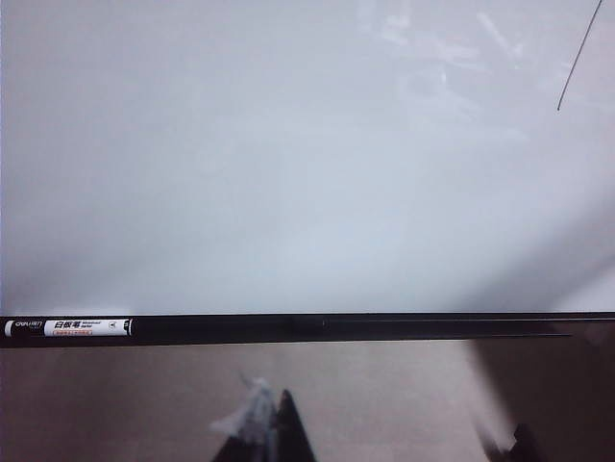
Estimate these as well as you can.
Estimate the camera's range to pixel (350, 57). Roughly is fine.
0.34 meters

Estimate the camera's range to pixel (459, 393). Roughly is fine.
1.31 meters

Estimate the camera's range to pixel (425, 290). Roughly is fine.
0.47 meters

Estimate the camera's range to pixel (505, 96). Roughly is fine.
0.37 meters

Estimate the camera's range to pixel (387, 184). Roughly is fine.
0.40 meters

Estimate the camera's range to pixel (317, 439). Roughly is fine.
1.14 meters

